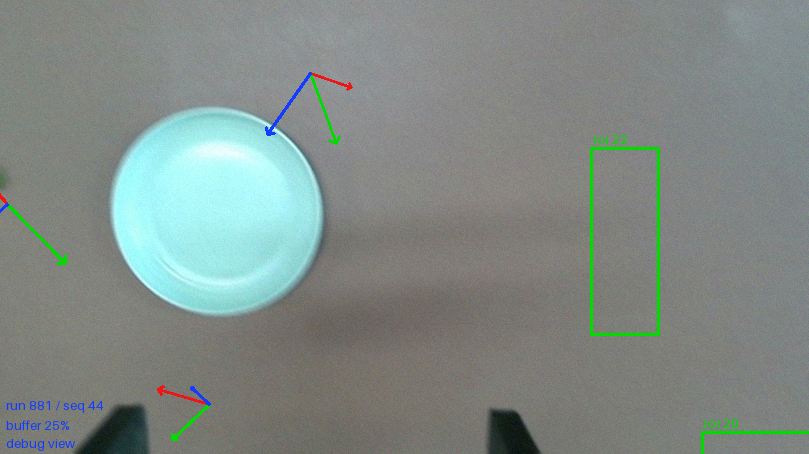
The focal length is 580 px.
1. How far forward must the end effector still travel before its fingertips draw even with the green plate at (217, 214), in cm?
41.0 centimetres.
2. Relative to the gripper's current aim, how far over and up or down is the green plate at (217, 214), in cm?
12.6 centimetres left / 1.0 centimetres up.
